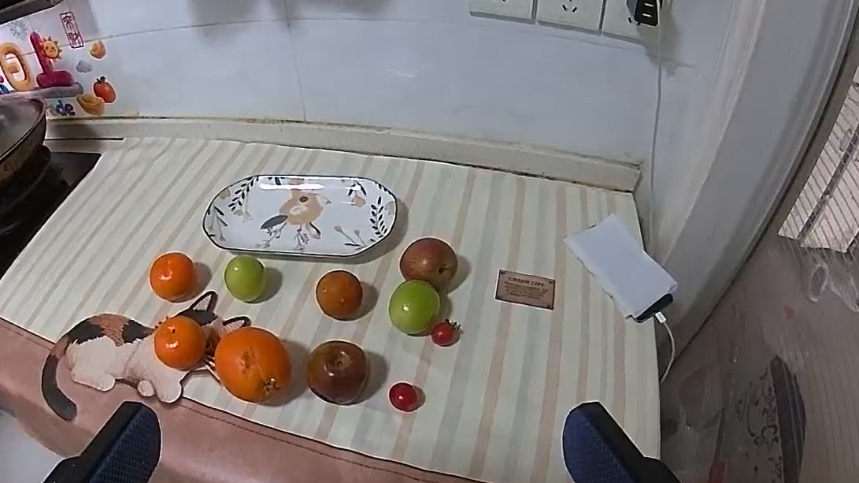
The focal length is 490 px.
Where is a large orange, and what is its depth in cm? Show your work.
Position in the image: (253, 362)
Edges: (239, 329), (265, 400)
Apparent size = √((265 - 239)² + (400 - 329)²) = 76 px
Actual size ≈ 7.8 cm
Distance from the camera = focal length · actual size / apparent size = 490 · 7.8 / 76 = 50.3 cm
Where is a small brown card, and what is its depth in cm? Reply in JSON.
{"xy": [515, 287], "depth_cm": 58.6}
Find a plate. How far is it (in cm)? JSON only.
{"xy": [296, 217], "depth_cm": 69.4}
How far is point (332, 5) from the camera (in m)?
0.619
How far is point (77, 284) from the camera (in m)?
0.653
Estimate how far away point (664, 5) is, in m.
0.466
